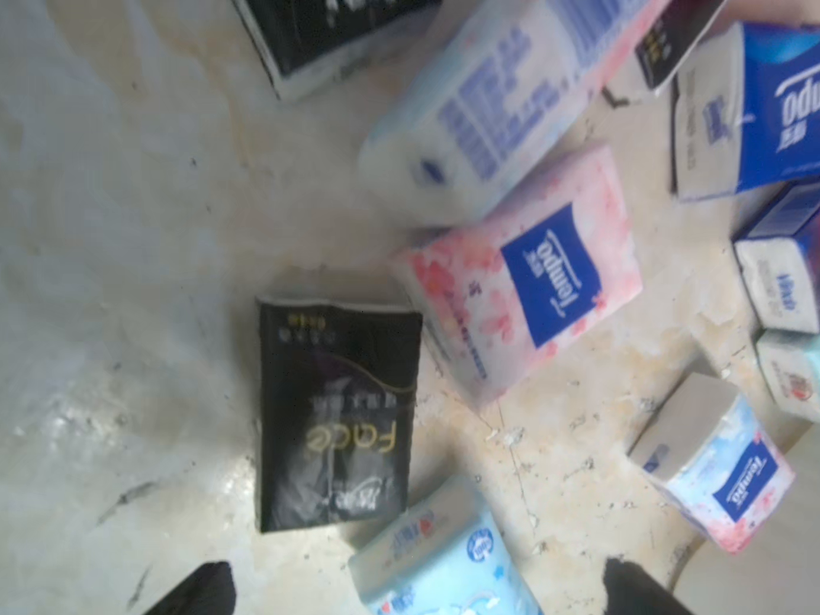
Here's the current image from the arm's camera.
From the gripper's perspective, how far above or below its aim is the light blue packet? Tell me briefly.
Estimate: 46 millimeters down.
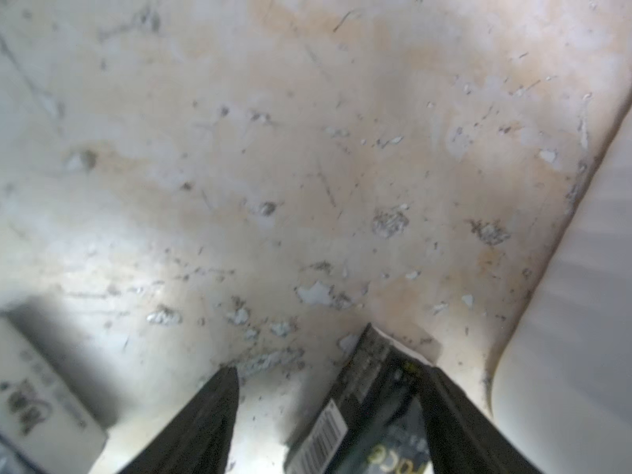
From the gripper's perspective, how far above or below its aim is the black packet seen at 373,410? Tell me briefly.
Estimate: 3 millimeters down.
